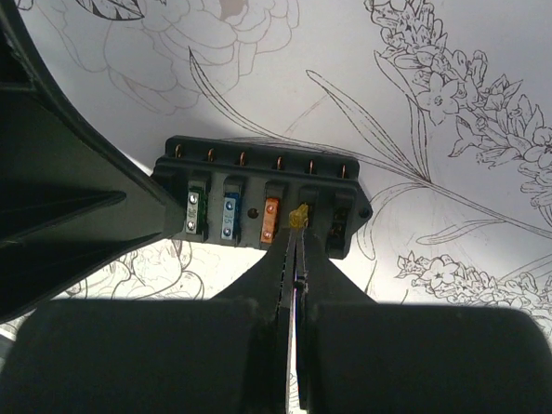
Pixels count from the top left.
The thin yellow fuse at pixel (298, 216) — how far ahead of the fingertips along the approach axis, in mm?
17
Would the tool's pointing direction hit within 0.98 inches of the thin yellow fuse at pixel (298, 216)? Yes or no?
Yes
